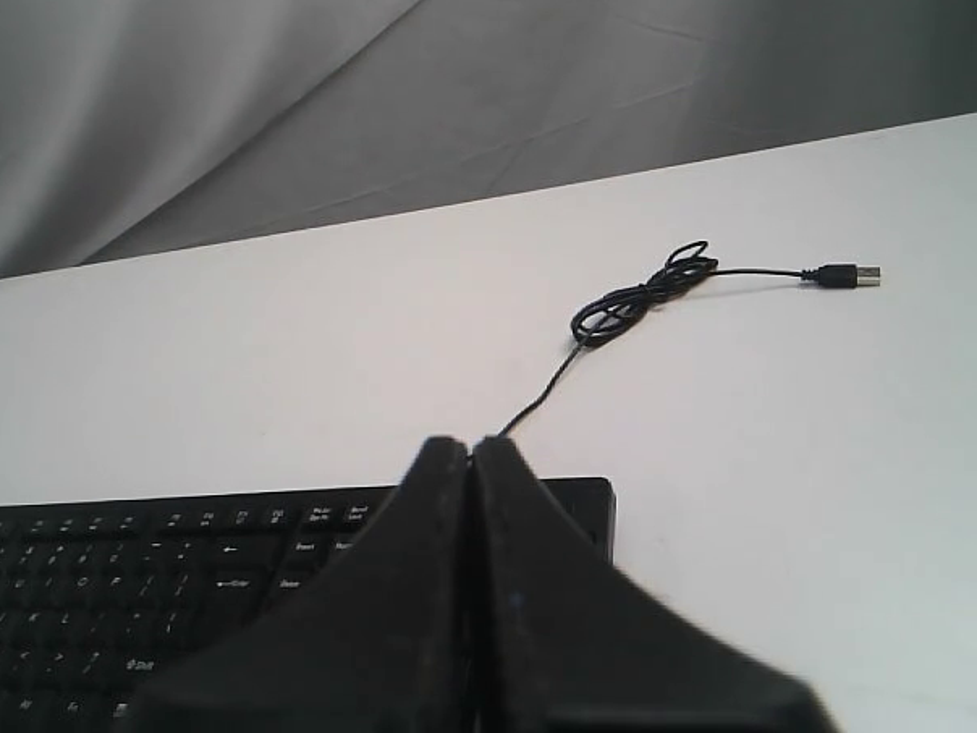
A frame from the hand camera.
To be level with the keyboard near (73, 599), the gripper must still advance 8.0 in.
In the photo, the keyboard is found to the left of the gripper.
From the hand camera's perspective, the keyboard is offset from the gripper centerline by 7.1 in down.
